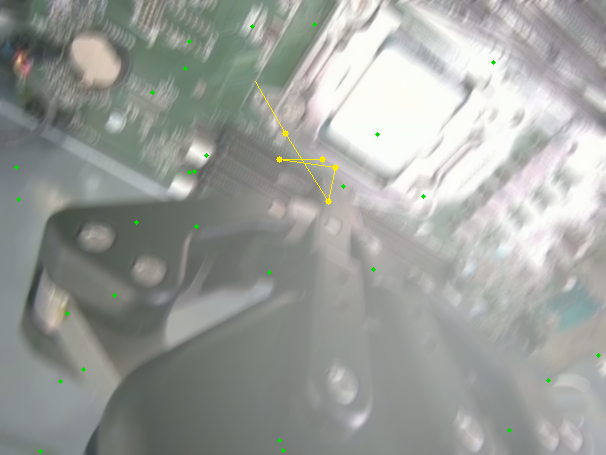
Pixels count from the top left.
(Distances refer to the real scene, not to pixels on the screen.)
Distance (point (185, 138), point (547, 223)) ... 18 cm.
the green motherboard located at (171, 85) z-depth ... 16 cm.
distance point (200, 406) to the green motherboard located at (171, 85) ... 14 cm.
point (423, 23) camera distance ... 14 cm.
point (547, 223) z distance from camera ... 19 cm.
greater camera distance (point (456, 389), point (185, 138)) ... Point (185, 138).
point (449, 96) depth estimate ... 15 cm.
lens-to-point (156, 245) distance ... 8 cm.
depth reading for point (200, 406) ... 6 cm.
